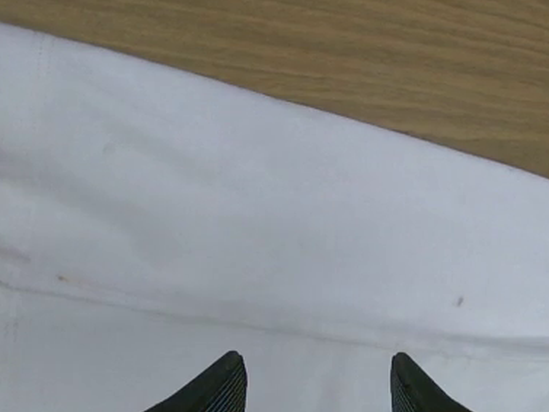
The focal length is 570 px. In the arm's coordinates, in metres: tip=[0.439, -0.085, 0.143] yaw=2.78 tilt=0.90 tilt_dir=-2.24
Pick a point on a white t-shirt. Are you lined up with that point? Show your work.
White t-shirt: pixel (307, 227)
Going straight down, the gripper lands at: (229, 324)
Error right in the image: about 0.037 m
Error up in the image: about 0.045 m
Image right, in the arm's axes = (cos(yaw), sin(yaw)) = (cos(2.78), sin(2.78)) = (-0.935, 0.354)
Image up, in the arm's axes = (-sin(yaw), cos(yaw)) = (-0.354, -0.935)
Move = error right * image right + error up * image up = 0.037 * (-0.935, 0.354) + 0.045 * (-0.354, -0.935) = (-0.051, -0.029) m
New position = tip + move = (0.439, -0.085) + (-0.051, -0.029) = (0.388, -0.114) m
Length of the move = sqrt((-0.051)^2 + (-0.029)^2) = 0.059 m
Lined up (within 0.02 m)? 0.059 >= 0.02, so no
